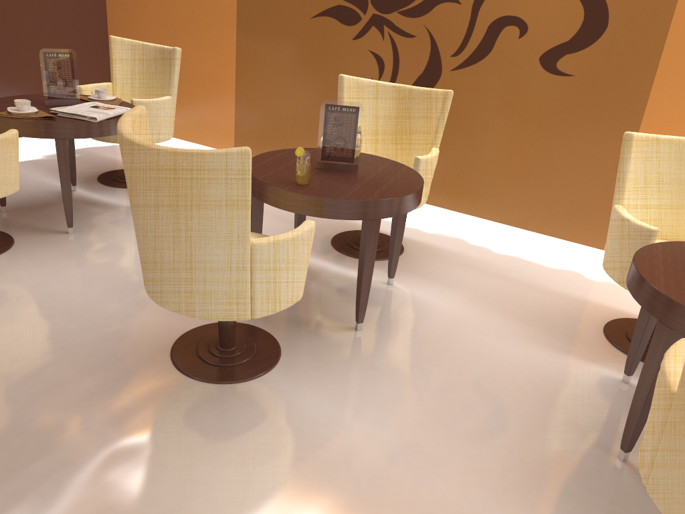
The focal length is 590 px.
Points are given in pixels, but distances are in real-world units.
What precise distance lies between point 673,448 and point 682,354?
0.29 meters

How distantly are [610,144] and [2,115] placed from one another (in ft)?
11.8

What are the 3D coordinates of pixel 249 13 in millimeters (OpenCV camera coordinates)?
(-738, -1922, 4689)

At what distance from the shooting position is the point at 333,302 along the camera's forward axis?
311cm

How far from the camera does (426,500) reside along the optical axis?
195 centimetres

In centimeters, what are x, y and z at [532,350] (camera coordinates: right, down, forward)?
(92, 45, 287)

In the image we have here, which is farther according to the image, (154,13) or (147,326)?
(154,13)

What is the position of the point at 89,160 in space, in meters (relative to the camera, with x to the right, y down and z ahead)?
(-2.12, -0.81, 4.98)

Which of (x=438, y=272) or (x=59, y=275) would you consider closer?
(x=59, y=275)

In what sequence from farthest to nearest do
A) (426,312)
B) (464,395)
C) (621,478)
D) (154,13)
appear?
(154,13)
(426,312)
(464,395)
(621,478)

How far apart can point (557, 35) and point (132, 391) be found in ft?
10.3

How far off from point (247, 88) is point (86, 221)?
1.83 metres

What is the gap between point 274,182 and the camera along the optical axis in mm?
2677

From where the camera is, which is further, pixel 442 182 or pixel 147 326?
pixel 442 182

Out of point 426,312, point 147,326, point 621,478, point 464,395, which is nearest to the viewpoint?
point 621,478

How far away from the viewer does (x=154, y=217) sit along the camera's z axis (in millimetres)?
2033

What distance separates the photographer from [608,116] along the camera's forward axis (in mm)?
3634

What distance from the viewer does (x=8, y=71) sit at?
4805mm

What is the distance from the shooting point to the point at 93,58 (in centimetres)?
547

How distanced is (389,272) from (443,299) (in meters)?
0.33

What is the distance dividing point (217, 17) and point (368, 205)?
3078mm

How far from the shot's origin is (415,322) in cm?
301

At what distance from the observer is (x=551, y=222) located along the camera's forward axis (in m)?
4.01
